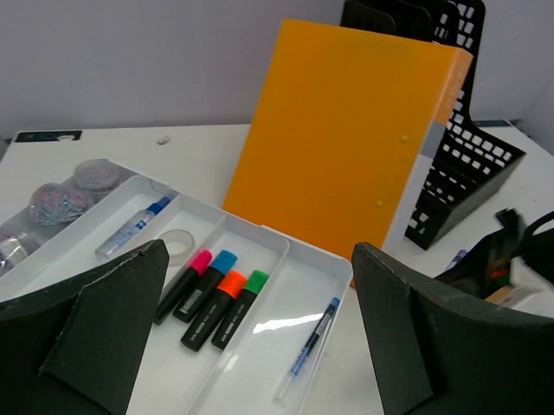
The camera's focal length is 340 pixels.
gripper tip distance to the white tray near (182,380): 27.2 centimeters
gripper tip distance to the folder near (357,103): 34.3 centimeters
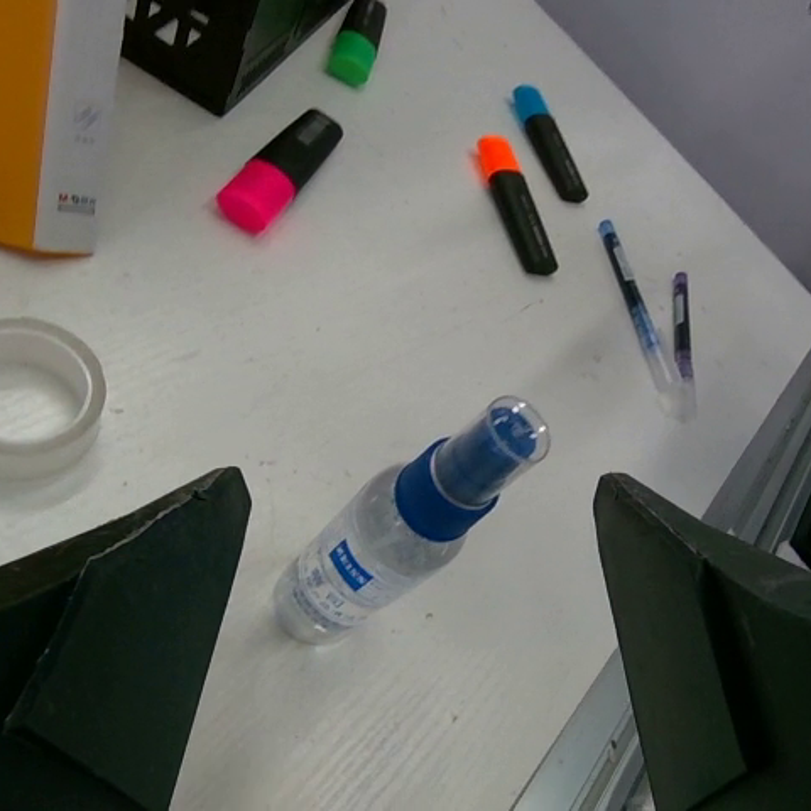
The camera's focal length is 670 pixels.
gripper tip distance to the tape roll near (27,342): 15.8 centimeters
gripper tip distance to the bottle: 2.1 centimeters
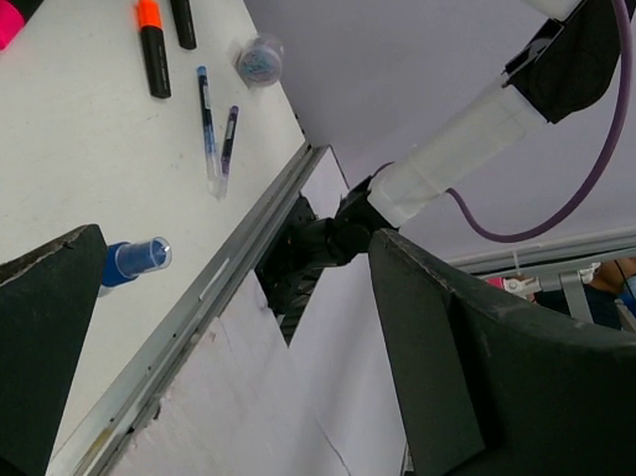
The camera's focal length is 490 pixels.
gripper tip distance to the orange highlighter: 39.9 centimeters
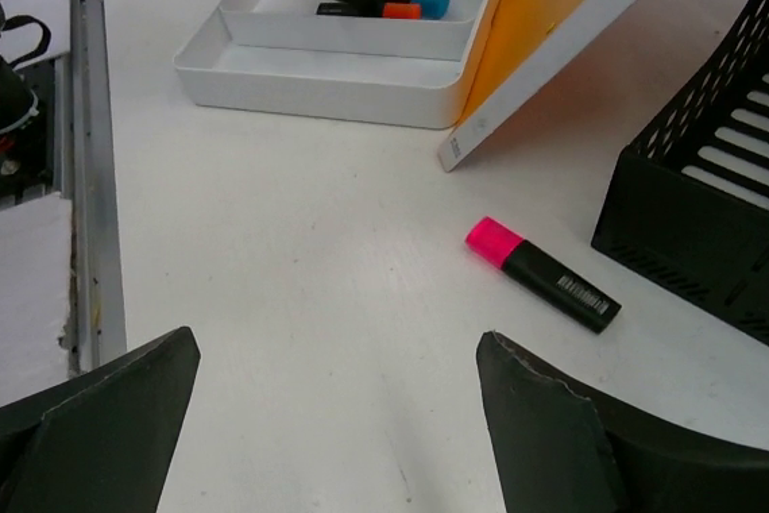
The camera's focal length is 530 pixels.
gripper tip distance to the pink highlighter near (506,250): 22.5 centimeters
